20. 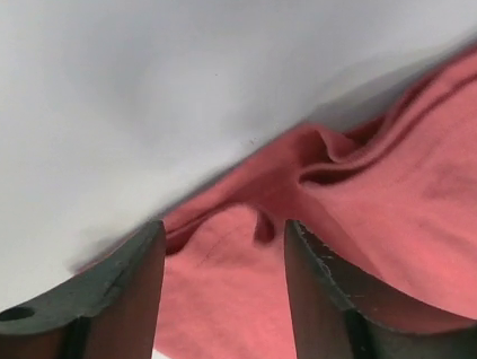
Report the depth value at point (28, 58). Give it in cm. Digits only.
13.8
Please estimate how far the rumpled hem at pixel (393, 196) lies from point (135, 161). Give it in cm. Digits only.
10.6
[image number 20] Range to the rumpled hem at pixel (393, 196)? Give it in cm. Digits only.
18.4
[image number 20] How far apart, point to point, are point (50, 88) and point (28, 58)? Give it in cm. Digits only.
1.2
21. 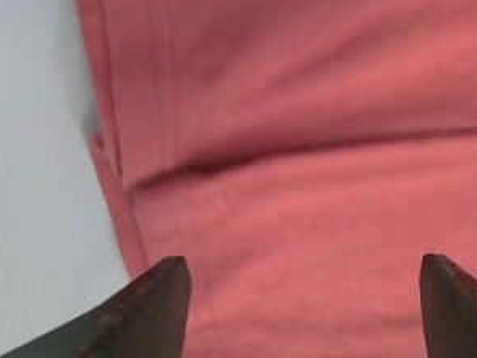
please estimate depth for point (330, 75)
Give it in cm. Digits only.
22.6
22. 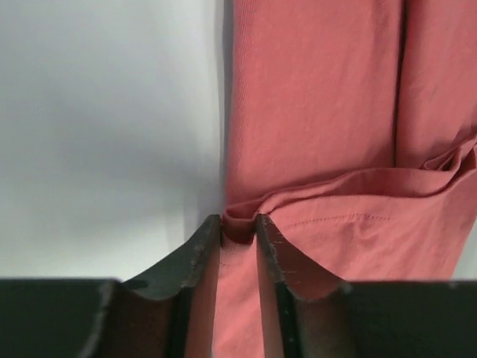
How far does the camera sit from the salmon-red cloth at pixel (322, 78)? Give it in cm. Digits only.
16.1
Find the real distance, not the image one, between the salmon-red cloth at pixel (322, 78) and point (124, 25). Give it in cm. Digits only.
9.2
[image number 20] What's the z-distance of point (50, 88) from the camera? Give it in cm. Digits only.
14.5
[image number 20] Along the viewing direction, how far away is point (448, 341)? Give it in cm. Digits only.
4.4
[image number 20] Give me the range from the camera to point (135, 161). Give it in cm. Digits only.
16.8
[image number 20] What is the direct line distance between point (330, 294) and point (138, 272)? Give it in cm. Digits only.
4.5
